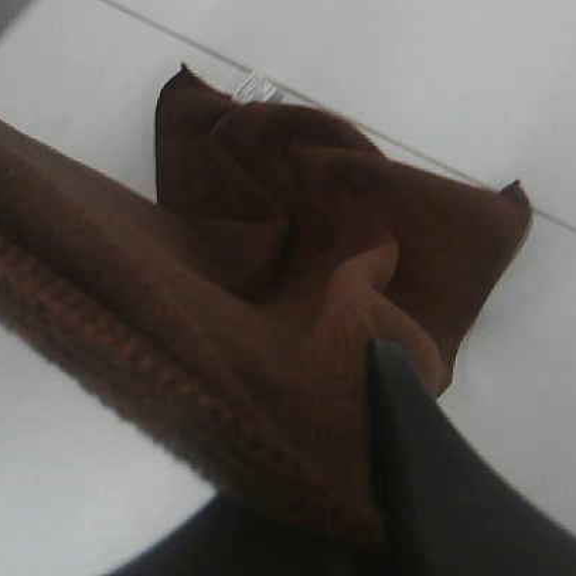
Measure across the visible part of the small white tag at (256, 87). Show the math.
Actual span ≈ 3.2 cm
Edges: (238, 88), (277, 86)
Apparent span = √((277 − 238)² + (88 − 86)²) = 39 px
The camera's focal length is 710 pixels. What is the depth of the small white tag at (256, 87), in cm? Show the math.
Distance = focal length × actual span ÷ apparent span = 710 × 3.2 ÷ 39 = 58.3 cm
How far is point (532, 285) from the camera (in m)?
0.53
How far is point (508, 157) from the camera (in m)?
0.56
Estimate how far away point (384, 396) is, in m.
0.10
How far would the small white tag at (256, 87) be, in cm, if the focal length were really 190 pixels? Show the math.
Distance = focal length × actual span ÷ apparent span = 190 × 3.2 ÷ 39 = 15.6 cm
